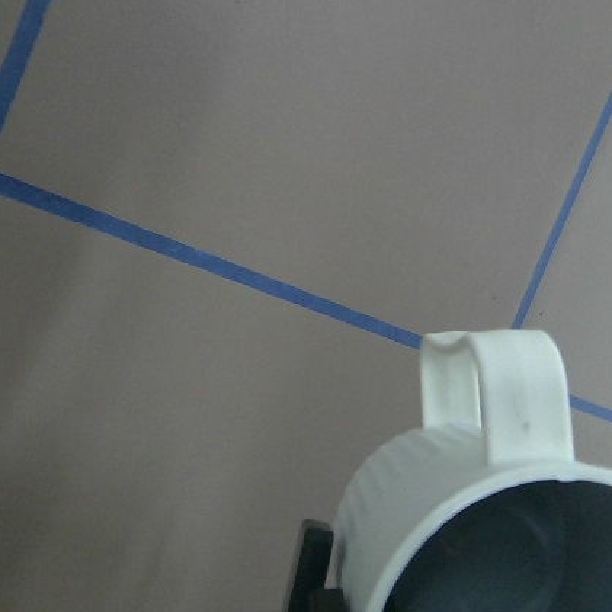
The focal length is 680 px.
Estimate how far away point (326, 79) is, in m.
0.405
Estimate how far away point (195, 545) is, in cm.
42.2
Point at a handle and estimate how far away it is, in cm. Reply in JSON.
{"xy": [499, 383], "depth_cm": 15.9}
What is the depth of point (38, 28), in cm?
32.3
